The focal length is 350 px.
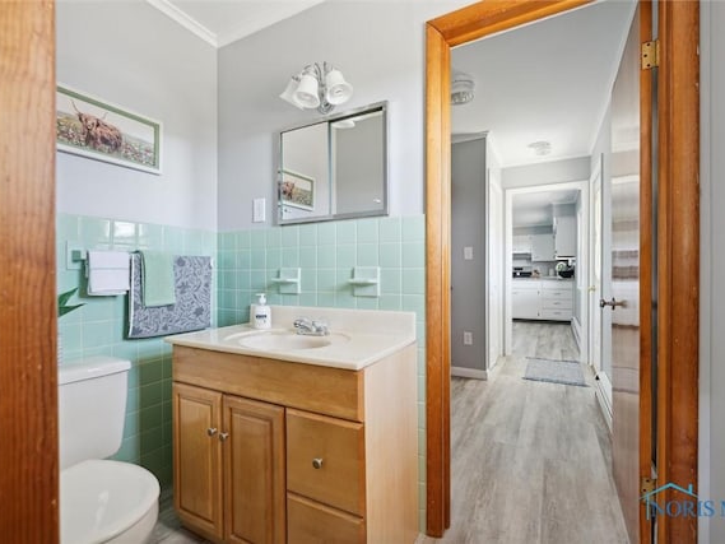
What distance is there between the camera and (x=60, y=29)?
1401 millimetres

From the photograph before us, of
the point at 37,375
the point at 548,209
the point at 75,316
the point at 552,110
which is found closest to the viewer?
the point at 37,375

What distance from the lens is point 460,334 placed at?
11.6 ft

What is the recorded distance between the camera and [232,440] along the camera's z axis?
1.29m

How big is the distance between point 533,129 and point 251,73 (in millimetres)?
2636

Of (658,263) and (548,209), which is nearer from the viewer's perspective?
(658,263)

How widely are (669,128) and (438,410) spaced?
1.22 metres

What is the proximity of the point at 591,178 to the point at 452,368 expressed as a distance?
8.27ft

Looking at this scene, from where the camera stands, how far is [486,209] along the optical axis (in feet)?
11.2

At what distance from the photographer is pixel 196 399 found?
139 centimetres

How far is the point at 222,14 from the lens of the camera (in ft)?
6.05

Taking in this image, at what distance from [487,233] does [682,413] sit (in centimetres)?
262

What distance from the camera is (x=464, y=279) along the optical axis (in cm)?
352

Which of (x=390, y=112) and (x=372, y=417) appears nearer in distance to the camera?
(x=372, y=417)

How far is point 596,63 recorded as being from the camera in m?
2.19

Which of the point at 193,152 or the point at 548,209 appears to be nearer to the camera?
the point at 193,152

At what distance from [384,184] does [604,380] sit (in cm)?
252

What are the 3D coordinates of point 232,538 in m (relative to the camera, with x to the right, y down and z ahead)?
(-0.48, 0.99, 1.30)

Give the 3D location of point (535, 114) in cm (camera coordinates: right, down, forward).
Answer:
(151, -137, 295)

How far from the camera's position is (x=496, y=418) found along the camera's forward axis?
8.29 feet

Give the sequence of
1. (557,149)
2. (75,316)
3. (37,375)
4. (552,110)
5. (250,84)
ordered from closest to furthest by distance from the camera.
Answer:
(37,375) → (75,316) → (250,84) → (552,110) → (557,149)

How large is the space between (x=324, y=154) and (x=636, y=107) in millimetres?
1286

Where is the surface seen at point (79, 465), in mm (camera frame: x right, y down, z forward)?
(-981, 673, 1236)
